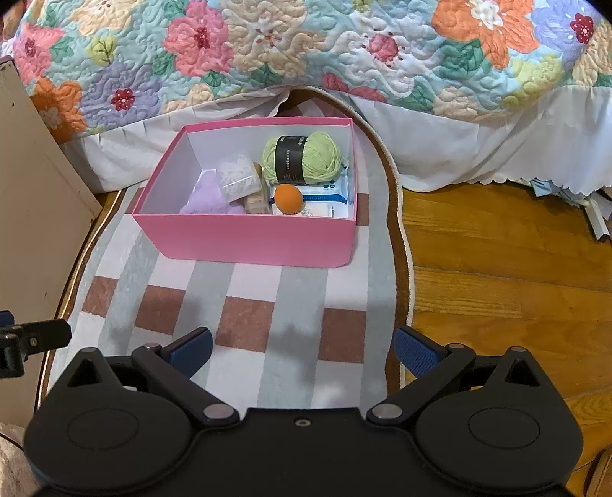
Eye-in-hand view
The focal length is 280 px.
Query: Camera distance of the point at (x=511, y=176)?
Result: ~44 centimeters
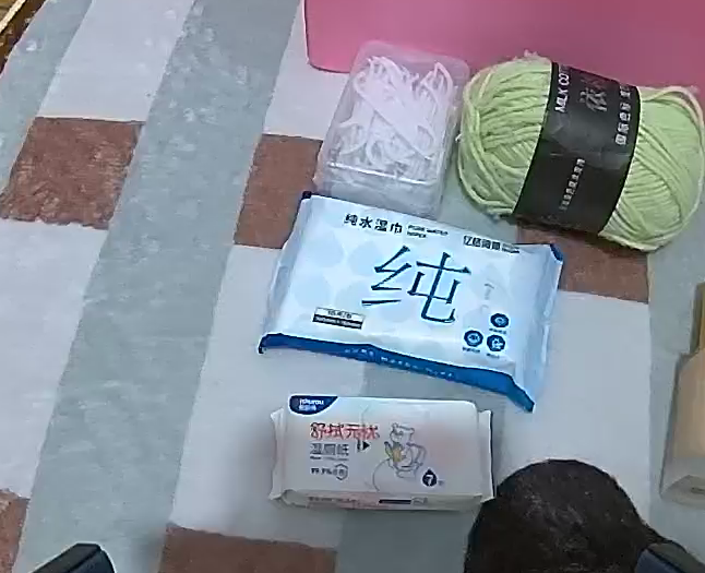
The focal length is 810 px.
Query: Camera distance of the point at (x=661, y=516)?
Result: ~33 centimeters
